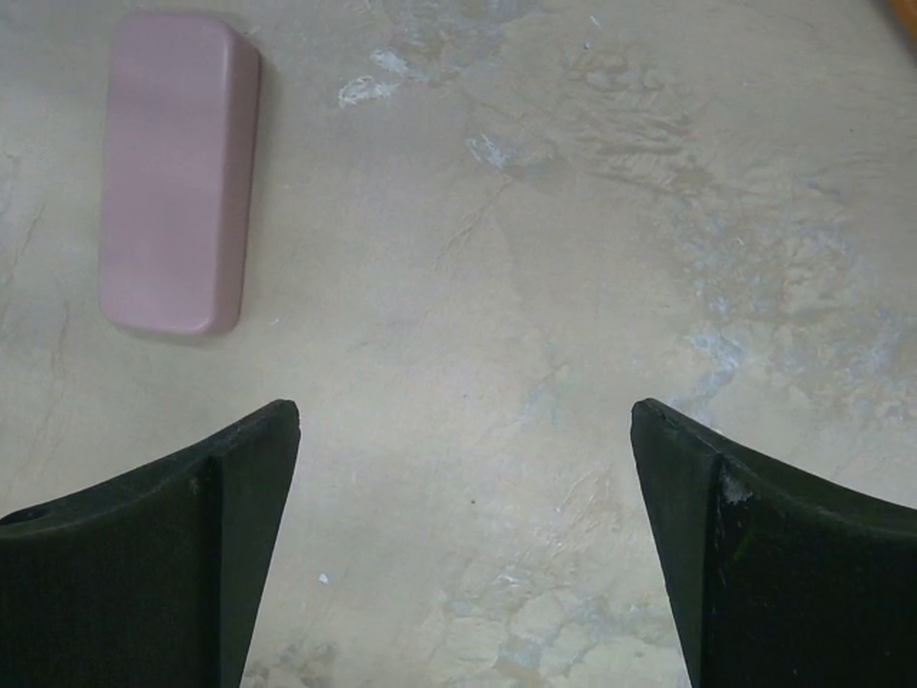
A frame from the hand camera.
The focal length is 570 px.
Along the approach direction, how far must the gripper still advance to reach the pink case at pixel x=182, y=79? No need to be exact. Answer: about 0.20 m
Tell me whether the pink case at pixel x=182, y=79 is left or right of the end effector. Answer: left
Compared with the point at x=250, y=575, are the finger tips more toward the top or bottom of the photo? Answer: top
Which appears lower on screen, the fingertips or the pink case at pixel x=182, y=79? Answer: the fingertips
